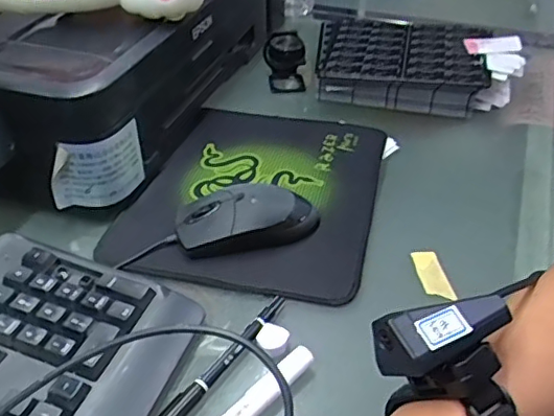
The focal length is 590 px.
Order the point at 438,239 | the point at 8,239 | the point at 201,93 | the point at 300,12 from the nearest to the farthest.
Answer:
the point at 8,239
the point at 438,239
the point at 201,93
the point at 300,12

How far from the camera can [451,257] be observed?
1.542 ft

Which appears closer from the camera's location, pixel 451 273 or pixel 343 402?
pixel 343 402

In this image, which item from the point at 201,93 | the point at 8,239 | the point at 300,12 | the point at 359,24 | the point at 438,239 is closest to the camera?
the point at 8,239

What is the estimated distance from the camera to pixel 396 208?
516 millimetres

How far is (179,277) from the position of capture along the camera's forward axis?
448mm

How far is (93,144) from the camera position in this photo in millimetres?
459

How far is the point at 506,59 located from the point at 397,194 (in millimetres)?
255

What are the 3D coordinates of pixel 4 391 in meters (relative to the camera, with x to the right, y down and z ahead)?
(-0.155, 0.104, 0.337)

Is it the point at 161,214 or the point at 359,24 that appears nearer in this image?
the point at 161,214

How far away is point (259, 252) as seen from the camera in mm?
462

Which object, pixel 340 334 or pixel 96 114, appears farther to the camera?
pixel 96 114

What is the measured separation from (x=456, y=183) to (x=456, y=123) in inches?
4.57

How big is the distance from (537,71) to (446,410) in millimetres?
591

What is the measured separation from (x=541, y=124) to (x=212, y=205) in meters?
0.399

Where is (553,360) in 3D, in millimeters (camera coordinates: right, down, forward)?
(152, 84, 326)

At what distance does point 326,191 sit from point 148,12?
8.59 inches

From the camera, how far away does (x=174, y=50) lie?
1.741 ft

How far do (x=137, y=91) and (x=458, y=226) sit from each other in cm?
28.9

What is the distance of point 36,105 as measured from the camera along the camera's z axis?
17.29 inches

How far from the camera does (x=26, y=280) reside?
39.4 centimetres

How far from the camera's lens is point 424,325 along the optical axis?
0.294 meters

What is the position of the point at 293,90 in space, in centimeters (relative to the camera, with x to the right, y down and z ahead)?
(1.9, -14.1, 70.9)
